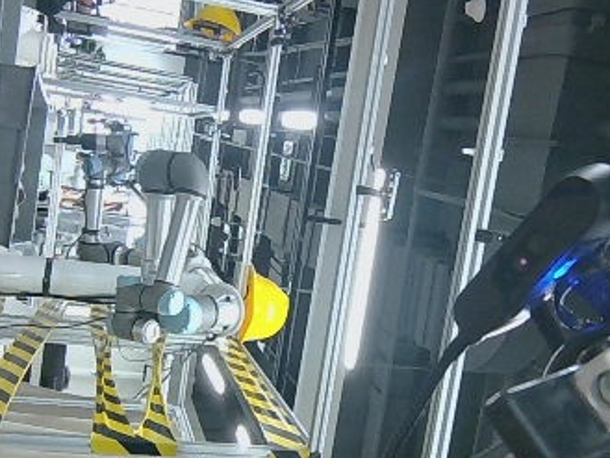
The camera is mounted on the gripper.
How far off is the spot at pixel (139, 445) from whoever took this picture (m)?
roughly 1.79 m
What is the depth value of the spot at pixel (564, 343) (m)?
roughly 0.30 m
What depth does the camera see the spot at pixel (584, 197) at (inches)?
roughly 13 in
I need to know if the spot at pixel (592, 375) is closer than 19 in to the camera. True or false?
true
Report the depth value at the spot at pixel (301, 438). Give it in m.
roughly 2.11 m
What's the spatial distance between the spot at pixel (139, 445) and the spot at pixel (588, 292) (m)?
roughly 1.59 m
